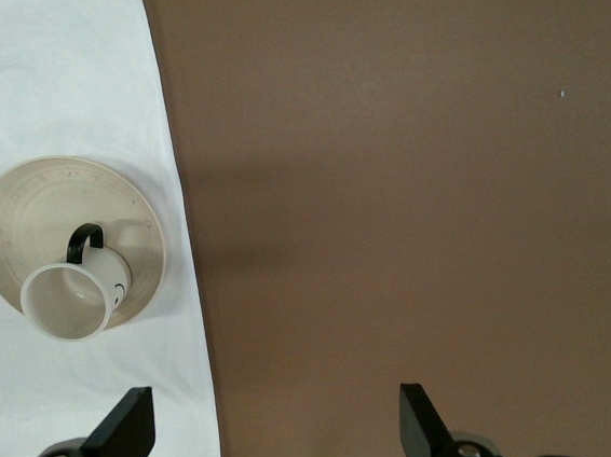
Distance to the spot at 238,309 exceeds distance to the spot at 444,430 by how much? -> 440 mm
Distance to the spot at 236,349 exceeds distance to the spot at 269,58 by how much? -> 85 mm
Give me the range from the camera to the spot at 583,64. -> 497 mm
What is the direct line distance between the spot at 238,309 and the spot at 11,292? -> 283 mm
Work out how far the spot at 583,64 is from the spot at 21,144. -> 671 mm
